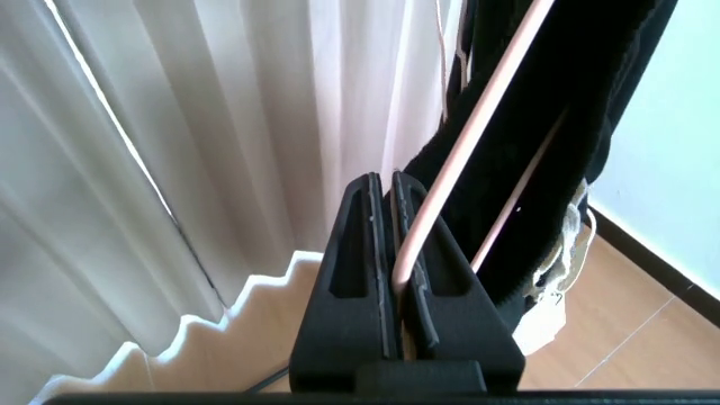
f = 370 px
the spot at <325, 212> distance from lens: 1124 millimeters
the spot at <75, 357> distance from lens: 969 millimeters
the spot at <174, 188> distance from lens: 790 millimeters
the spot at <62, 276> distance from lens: 785 millimeters
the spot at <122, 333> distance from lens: 1024 millimeters
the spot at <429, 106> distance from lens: 1019 millimeters
